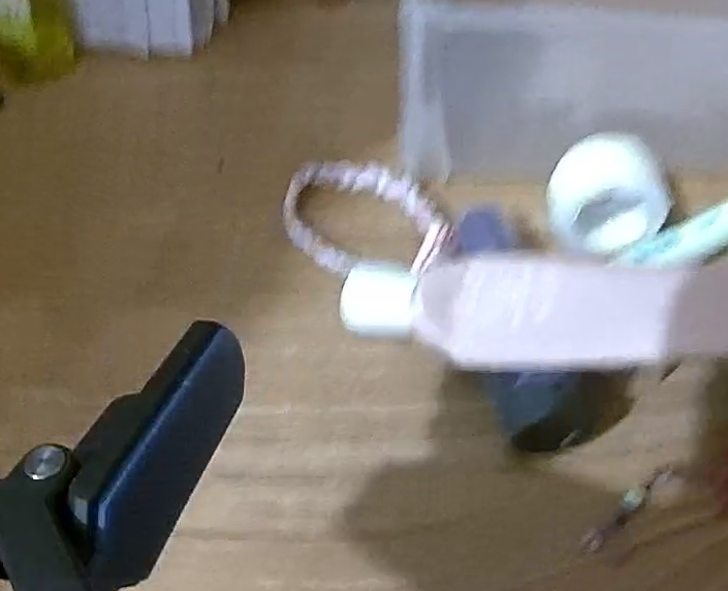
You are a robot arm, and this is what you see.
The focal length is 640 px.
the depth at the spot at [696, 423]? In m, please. Somewhere near 0.172 m.
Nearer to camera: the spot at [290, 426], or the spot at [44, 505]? The spot at [44, 505] is closer.
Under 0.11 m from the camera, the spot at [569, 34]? No.
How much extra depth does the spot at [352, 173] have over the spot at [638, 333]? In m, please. 0.107 m behind.
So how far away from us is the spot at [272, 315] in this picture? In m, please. I'd say 0.210 m.
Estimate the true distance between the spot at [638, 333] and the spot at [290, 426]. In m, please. roughly 0.101 m
